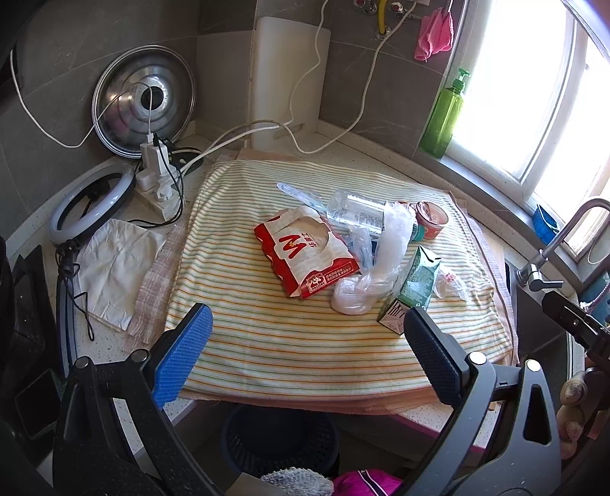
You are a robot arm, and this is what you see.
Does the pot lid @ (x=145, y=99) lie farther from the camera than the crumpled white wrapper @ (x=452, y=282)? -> yes
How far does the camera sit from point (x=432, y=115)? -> around 52.3 cm
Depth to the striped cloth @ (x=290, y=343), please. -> around 26.8 cm
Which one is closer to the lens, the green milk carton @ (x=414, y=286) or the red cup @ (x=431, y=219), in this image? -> the green milk carton
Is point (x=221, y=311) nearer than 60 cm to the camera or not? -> yes
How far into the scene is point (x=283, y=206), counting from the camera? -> around 42.2 cm
